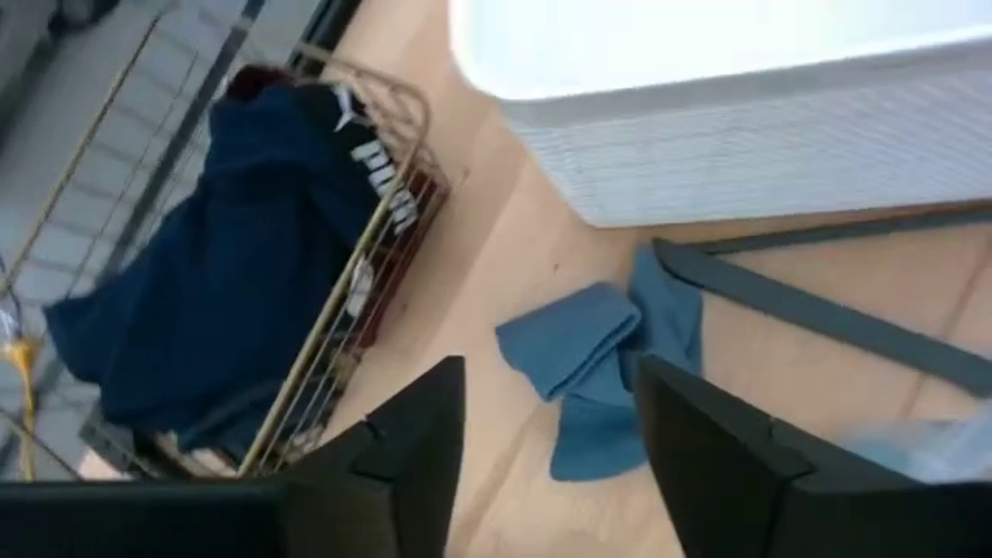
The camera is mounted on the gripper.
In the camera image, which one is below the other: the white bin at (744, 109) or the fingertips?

In the camera image, the fingertips are below the white bin at (744, 109).

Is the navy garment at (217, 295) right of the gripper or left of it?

The answer is left.

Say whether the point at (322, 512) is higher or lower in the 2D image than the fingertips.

The point at (322, 512) is lower in the 2D image.

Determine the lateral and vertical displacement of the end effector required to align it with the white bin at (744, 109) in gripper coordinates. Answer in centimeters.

You'd move 6.7 cm to the right and 5.4 cm up.

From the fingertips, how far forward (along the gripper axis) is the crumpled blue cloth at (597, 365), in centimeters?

Looks like 16.6 cm.

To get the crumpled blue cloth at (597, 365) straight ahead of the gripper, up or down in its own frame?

You'd move down.

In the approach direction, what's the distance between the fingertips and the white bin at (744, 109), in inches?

I'd say 2.8 in.

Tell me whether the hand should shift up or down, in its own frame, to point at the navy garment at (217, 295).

You'd move down.

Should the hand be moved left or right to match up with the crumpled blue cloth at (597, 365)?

Pretty sure it's right.

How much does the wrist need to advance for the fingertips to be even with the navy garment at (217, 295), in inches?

About 6.6 in along the axis.

